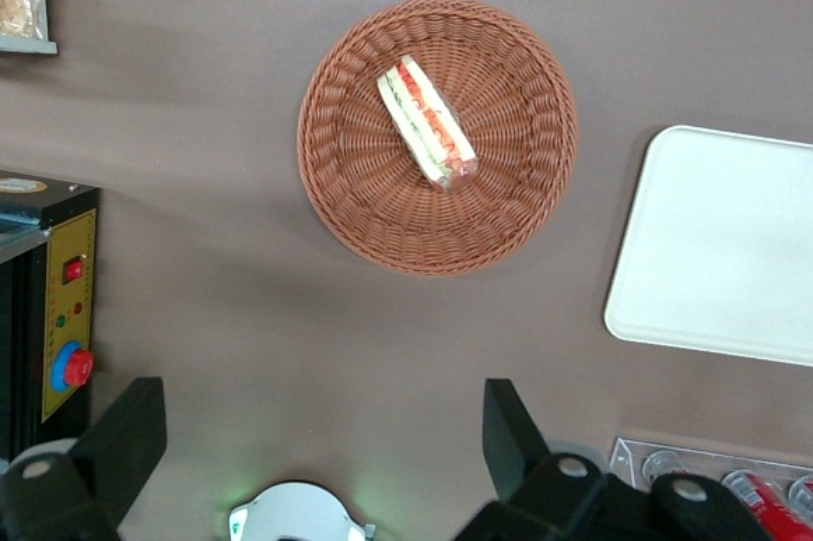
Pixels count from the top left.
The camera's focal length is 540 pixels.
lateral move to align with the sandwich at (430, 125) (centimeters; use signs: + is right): +7.3
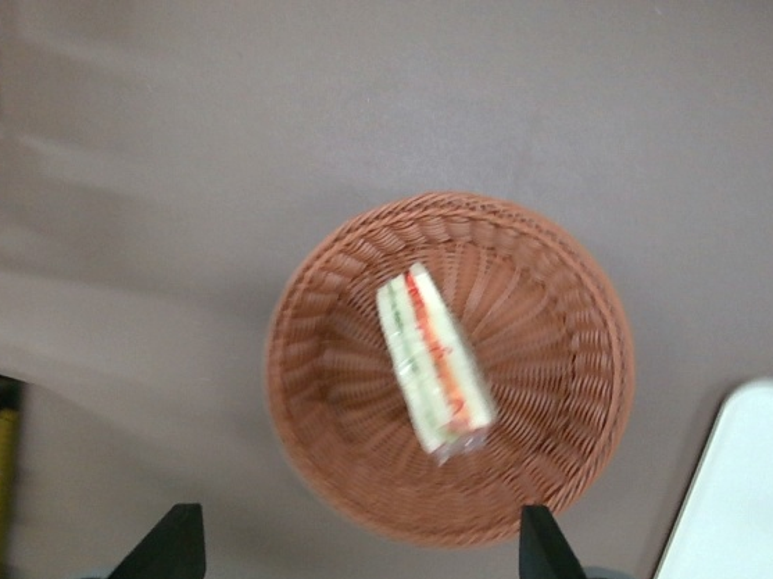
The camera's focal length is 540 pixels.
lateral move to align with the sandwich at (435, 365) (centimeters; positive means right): +3.4
